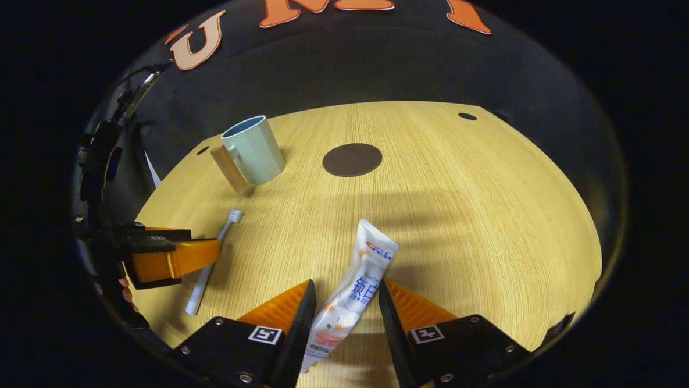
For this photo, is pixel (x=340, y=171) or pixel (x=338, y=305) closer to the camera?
Pixel (x=338, y=305).

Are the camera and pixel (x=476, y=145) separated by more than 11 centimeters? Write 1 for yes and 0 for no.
1

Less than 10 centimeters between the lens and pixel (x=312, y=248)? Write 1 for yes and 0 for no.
0

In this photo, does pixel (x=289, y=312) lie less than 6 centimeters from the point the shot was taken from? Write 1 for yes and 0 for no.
0

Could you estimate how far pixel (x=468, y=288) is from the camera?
11.7 centimeters.

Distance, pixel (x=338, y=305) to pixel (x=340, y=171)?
19.2 centimeters.

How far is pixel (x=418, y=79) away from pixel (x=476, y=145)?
30.0 centimeters.

